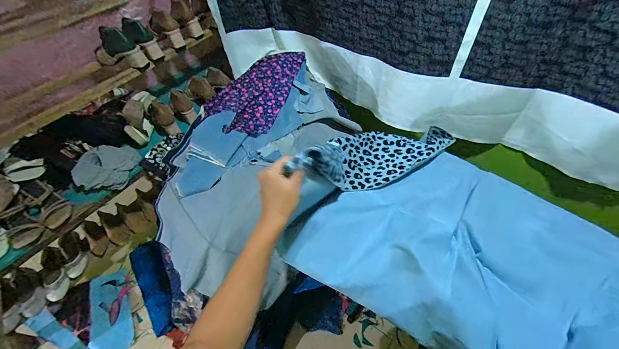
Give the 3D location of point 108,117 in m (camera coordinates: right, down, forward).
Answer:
(-0.906, -0.256, 1.193)

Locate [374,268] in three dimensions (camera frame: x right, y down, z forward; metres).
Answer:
(0.144, 0.206, 0.578)

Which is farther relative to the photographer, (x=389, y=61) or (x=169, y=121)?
(x=169, y=121)

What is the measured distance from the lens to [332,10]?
0.983 m

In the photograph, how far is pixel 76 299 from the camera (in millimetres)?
1324

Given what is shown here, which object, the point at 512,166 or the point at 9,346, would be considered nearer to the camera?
the point at 512,166

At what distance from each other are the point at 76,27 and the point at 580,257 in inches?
65.14

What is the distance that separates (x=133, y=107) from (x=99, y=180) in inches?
11.72

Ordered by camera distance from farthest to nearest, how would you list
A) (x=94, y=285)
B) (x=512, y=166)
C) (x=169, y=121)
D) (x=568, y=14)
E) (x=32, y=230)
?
1. (x=94, y=285)
2. (x=169, y=121)
3. (x=512, y=166)
4. (x=32, y=230)
5. (x=568, y=14)

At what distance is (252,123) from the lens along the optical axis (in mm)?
833

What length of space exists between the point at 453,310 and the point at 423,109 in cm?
71.1

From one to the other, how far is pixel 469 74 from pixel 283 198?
786mm

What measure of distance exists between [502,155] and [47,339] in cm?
211.0

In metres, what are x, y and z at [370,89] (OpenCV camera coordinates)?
(0.249, -0.343, 1.060)

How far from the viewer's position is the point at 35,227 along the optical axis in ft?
2.841

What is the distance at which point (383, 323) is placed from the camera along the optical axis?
46.00 inches

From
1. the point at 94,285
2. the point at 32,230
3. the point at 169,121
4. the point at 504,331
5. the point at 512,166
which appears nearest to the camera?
the point at 504,331

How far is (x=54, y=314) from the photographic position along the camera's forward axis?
4.238 ft

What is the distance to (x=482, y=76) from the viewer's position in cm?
82.0

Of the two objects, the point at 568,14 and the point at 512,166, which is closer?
the point at 568,14

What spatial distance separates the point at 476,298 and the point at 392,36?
2.588ft

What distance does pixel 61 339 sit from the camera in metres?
1.247

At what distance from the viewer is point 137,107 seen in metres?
1.026
